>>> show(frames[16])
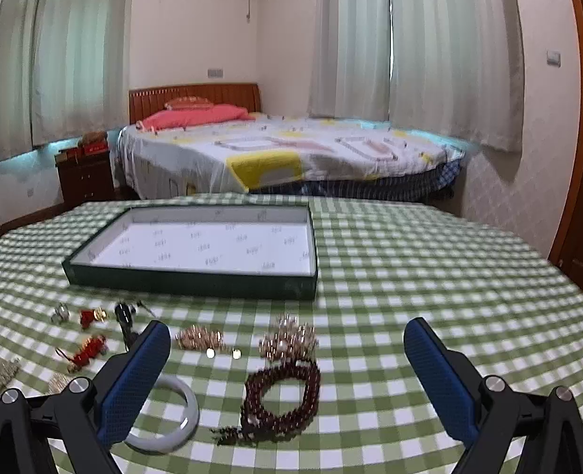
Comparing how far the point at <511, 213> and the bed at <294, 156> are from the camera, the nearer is the bed at <294, 156>.
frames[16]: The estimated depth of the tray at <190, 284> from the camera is 0.29 m.
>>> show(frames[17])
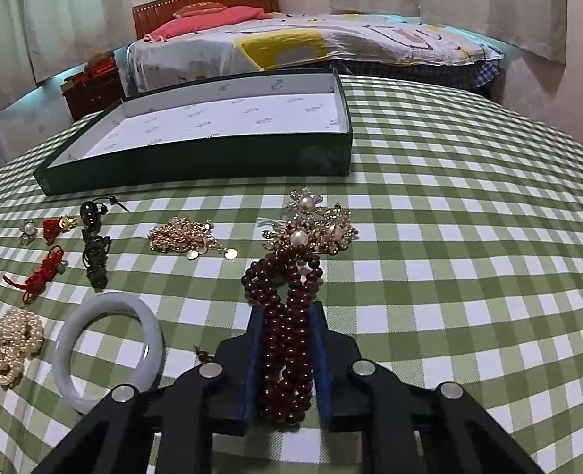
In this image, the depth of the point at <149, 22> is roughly 1.66 m.
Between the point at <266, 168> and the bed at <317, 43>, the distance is 0.53 m.
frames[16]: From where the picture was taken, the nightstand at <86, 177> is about 1.76 m away.
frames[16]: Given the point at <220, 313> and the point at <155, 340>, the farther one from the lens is the point at <220, 313>.
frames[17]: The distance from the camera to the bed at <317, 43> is 0.55 m.
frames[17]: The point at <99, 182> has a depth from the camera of 0.22 m.
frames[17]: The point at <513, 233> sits 0.16 m from the camera.
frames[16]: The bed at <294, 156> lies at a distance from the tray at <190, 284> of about 0.55 m.
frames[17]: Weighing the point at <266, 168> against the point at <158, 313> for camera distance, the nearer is the point at <158, 313>.
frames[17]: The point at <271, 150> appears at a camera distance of 0.19 m.
